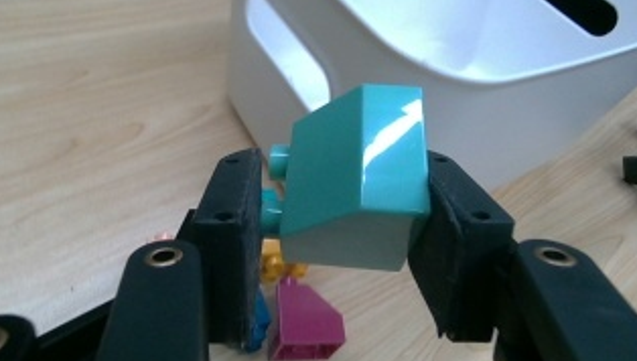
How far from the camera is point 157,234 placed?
249 mm

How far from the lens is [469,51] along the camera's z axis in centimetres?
41.5

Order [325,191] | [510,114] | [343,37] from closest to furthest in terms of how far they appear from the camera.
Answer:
1. [325,191]
2. [343,37]
3. [510,114]

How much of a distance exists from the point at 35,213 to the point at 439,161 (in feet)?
0.759

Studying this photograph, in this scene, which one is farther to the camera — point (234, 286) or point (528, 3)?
point (528, 3)

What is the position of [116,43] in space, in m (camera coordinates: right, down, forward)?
(-0.158, -0.107, 0.330)

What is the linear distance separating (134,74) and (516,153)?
26.6 cm

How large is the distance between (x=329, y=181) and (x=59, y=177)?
0.226 meters

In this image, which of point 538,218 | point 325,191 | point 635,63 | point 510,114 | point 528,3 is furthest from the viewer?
point 528,3

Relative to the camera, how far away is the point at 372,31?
15.8 centimetres

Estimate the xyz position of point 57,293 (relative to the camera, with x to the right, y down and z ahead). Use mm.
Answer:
(-132, 57, 216)

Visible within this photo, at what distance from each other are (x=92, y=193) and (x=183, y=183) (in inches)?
2.10

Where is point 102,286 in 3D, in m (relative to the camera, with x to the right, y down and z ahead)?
(-0.113, 0.056, 0.224)

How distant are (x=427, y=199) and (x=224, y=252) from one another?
0.040m

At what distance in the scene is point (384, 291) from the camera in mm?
267

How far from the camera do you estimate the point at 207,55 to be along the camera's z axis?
1.143ft

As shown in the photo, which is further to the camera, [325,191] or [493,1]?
[493,1]

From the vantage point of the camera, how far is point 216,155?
0.959 ft

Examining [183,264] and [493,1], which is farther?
[493,1]

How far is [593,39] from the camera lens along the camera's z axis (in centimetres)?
33.3

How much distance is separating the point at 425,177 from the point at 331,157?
19 millimetres

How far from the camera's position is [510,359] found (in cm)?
7.2

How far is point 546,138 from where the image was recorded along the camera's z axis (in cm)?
27.7
